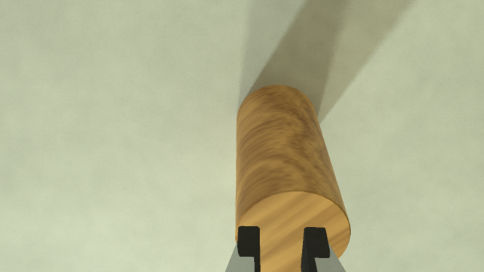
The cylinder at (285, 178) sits 29 millimetres from the gripper's fingertips.
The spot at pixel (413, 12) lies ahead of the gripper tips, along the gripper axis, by 112 millimetres.
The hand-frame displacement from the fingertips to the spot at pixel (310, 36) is 19 millimetres to the right, 30 millimetres up and 111 millimetres forward.
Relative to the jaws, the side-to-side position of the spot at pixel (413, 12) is 66 millimetres to the right.
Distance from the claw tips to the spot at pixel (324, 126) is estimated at 116 millimetres.
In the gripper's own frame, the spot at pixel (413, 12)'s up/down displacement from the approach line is 41 millimetres up.
